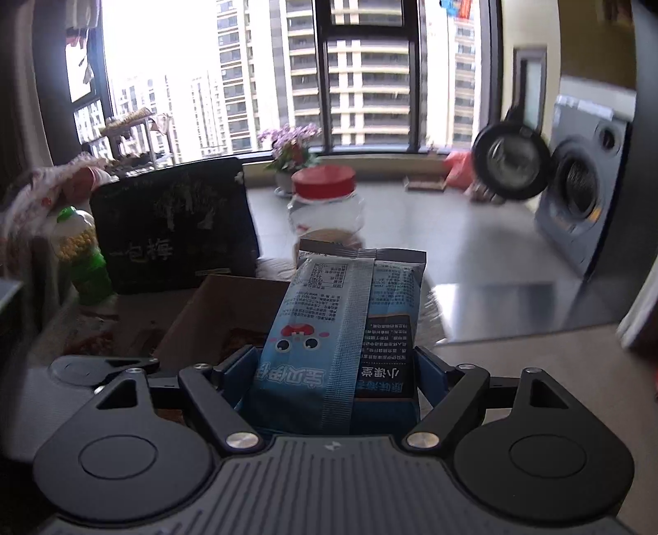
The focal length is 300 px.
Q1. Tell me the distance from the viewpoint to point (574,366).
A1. approx. 2.6 ft

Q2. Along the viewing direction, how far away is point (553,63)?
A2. approx. 3.6 ft

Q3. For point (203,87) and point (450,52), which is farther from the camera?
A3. point (203,87)

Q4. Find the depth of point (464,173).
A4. approx. 6.7 ft

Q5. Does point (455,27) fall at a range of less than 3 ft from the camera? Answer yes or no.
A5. no

